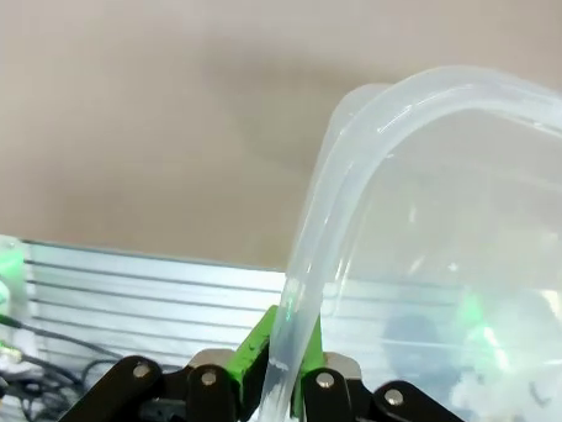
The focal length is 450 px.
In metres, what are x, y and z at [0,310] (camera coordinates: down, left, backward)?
(0.132, 0.373, -0.505)

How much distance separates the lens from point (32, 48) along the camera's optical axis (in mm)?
292

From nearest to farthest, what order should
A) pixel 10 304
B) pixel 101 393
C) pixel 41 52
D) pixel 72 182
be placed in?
pixel 101 393, pixel 41 52, pixel 72 182, pixel 10 304

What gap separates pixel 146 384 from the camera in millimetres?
102

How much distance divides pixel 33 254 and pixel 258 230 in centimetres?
33.1

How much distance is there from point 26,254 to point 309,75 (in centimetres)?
42.4

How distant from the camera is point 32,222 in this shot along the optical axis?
0.347m

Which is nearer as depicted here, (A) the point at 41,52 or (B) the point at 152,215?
(A) the point at 41,52

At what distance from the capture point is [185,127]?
328 mm

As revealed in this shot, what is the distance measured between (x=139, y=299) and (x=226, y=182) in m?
0.278

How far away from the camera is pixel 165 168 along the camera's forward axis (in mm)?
339

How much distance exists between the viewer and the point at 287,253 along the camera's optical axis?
37.5 cm

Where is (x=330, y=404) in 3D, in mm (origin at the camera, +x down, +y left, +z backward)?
(46, -12, -99)

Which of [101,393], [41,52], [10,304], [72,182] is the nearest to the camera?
[101,393]

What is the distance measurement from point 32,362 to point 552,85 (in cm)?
71.4

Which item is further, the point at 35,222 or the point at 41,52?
the point at 35,222

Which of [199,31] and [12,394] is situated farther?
[12,394]

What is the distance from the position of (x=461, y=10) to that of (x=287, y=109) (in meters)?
0.159

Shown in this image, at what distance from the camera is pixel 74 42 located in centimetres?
29.4

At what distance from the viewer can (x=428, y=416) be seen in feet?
0.314

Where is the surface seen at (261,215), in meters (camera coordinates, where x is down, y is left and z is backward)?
(0.003, 0.015, -0.361)

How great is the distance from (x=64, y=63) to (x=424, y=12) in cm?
27.5

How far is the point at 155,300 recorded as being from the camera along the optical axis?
548 millimetres
